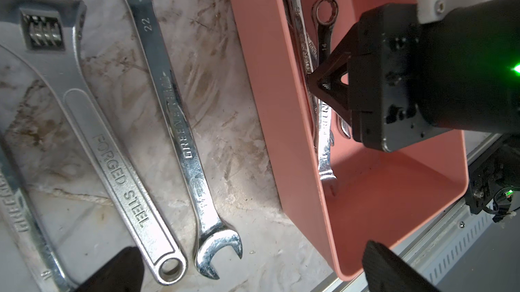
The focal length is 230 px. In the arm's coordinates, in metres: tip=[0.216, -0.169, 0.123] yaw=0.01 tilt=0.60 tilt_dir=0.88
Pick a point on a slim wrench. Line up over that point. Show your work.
Slim wrench: pixel (4, 173)
Where the gripper would land: (201, 186)
Offset right in the image ≈ -0.124 m
Offset up in the image ≈ 0.020 m
Image right, in the arm's axes = (cos(yaw), sin(yaw)) = (cos(0.01), sin(0.01)) = (1.000, 0.010)
Image up, in the arm's axes = (-sin(yaw), cos(yaw)) = (-0.010, 1.000)
Move = offset right · image right + offset up · image up = -0.124 · (1.000, 0.010) + 0.020 · (-0.010, 1.000) = (-0.124, 0.019) m
Goal = tip + move = (0.216, -0.169) + (-0.124, 0.019) = (0.092, -0.150) m
Distance to move = √((-0.124)² + 0.019²) = 0.125 m
Lined up before the move (within 0.02 m)? 0.125 ≥ 0.02, so no
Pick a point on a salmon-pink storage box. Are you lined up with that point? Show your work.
Salmon-pink storage box: pixel (398, 188)
Where the gripper would land: (201, 186)
Offset right in the image ≈ 0.185 m
Offset up in the image ≈ -0.012 m
Image right, in the arm's axes = (cos(yaw), sin(yaw)) = (cos(0.01), sin(0.01)) = (1.000, 0.010)
Image up, in the arm's axes = (-sin(yaw), cos(yaw)) = (-0.010, 1.000)
Move = offset right · image right + offset up · image up = 0.185 · (1.000, 0.010) + (-0.012) · (-0.010, 1.000) = (0.185, -0.010) m
Goal = tip + move = (0.216, -0.169) + (0.185, -0.010) = (0.401, -0.179) m
Distance to move = √(0.185² + (-0.010)²) = 0.185 m
Lined up (within 0.02 m)? 0.185 ≥ 0.02, so no
